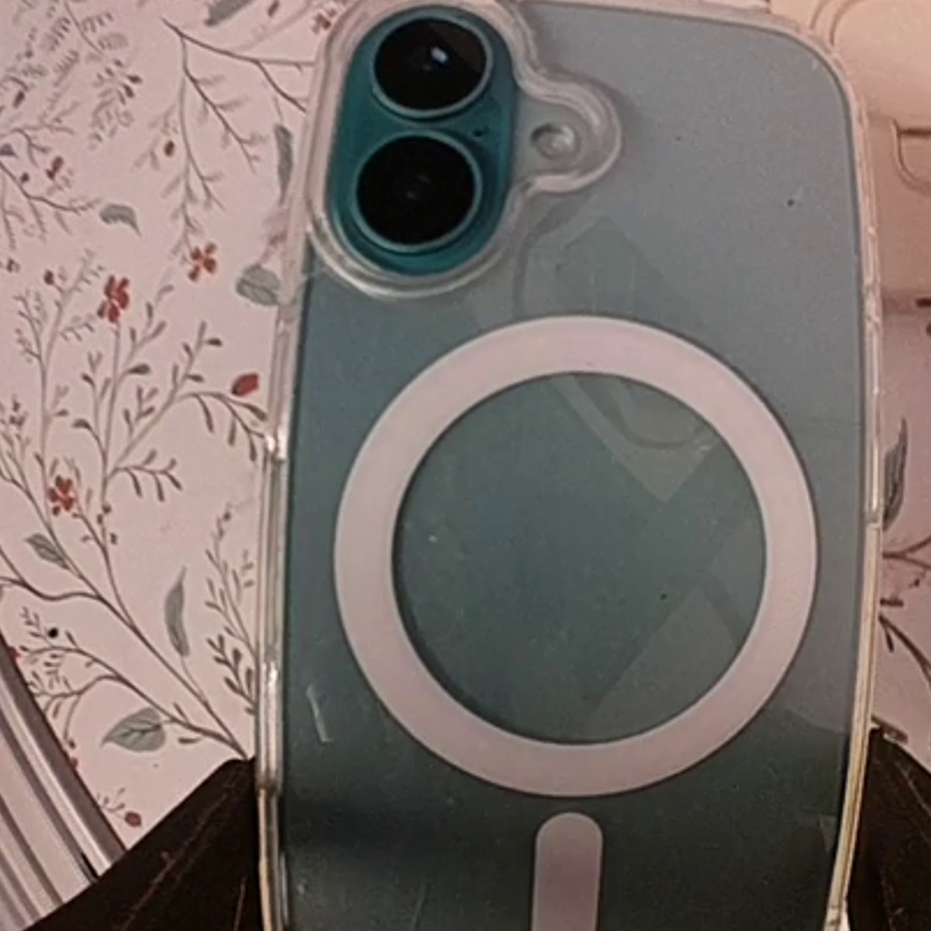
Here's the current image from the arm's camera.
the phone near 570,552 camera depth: 8.6 centimetres
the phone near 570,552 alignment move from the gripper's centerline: 0.1 centimetres to the right / 3.5 centimetres up
